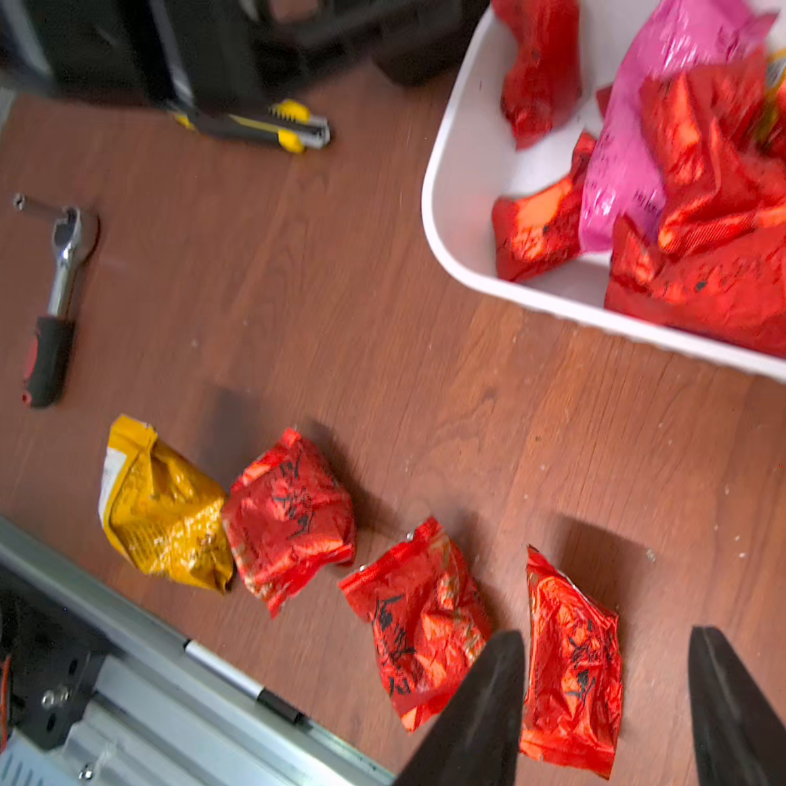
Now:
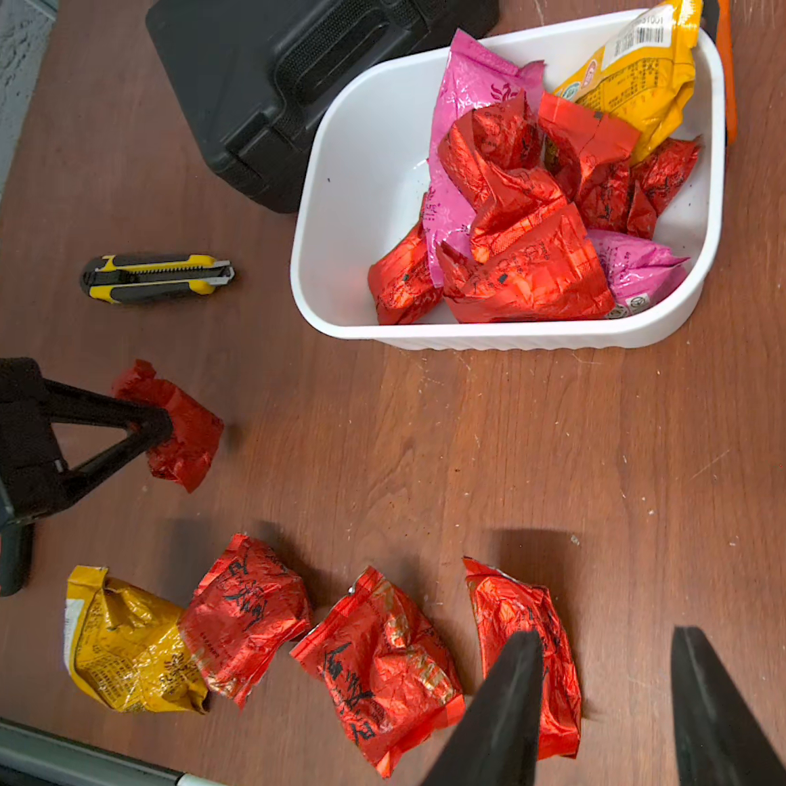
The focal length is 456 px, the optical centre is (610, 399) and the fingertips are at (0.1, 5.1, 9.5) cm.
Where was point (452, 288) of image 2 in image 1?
[627, 274]
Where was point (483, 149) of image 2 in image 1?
[713, 118]
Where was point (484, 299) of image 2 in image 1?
[673, 304]
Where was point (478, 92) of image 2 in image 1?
[704, 35]
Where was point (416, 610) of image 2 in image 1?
[466, 569]
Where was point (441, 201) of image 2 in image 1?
[619, 154]
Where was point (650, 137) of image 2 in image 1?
out of view
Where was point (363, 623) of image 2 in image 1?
[418, 576]
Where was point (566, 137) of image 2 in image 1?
out of view
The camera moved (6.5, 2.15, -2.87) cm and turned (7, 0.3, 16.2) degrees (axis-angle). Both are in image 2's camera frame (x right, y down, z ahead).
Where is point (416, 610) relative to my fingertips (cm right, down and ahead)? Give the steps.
In image 1: (466, 569)
Lens distortion: small
Without the rotation = (466, 569) rotated by (-7, -0.3, -16.2) degrees = (519, 672)
Disparity in x = 519 - 416 = 103 px
Pixels from centre = 519 - 610 = -91 px
Depth = (focal length * move right - pixels from centre * move ahead) / disparity = (456 * 6.5 - (-91) * (-2.87)) / 103 = (2964 - 261.17) / 103 = 2702.83 / 103 = 26.2 cm
Right of the camera ~ -11.1 cm
Down from the camera ~ 11.3 cm
Offset = (right, down, depth) - fingertips = (-11.1, 11.3, 26.2) - (0.1, 5.1, 9.5) = (-11.2, 6.2, 16.7) cm
Between the fingers? no
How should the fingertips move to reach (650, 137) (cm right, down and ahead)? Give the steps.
In image 1: out of view, so can't triangulate
Estimated depth ~ 22.2 cm
Right of the camera ~ 2.0 cm
Down from the camera ~ -11.9 cm
Offset = (right, down, depth) - fingertips = (2.0, -11.9, 22.2) - (0.1, 5.1, 9.5) = (1.9, -17.0, 12.7) cm
Between the fingers? no
